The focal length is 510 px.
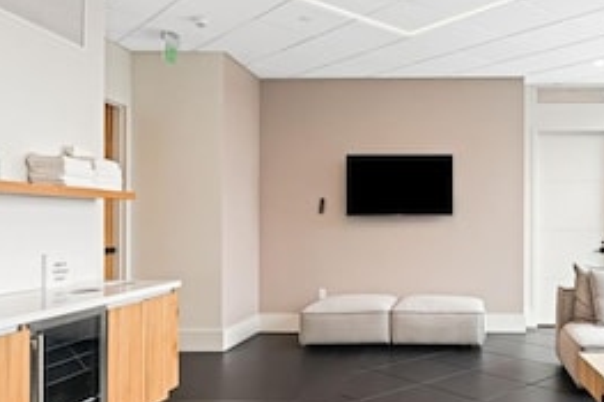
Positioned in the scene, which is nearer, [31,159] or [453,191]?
[31,159]

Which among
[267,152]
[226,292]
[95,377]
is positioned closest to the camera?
[95,377]

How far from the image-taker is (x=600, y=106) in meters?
5.73

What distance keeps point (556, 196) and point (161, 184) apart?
4488 millimetres

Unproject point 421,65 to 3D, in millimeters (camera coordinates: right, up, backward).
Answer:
(1367, 1467, -5505)

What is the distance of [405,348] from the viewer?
515 centimetres

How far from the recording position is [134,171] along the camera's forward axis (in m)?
5.60

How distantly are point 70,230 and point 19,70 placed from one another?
3.31 ft

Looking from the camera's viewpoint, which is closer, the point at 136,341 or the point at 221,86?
the point at 136,341

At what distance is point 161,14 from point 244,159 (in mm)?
1785

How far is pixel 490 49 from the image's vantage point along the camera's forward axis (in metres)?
4.82

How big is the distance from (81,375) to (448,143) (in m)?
4.30

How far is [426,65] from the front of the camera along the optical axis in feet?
18.0

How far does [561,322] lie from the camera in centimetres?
416

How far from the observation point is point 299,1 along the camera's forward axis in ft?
13.6

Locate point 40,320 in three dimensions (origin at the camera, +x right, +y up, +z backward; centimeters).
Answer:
(-117, -58, -285)

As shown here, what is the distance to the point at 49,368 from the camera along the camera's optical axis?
2932mm

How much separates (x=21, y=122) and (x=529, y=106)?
200 inches

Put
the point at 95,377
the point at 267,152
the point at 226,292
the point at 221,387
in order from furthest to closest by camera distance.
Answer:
1. the point at 267,152
2. the point at 226,292
3. the point at 221,387
4. the point at 95,377

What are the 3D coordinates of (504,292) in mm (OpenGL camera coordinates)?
(2411, -1084, -5597)

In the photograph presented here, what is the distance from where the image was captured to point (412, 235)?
19.6 ft

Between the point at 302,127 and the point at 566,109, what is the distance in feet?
10.7

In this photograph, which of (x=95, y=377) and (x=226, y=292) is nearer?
(x=95, y=377)
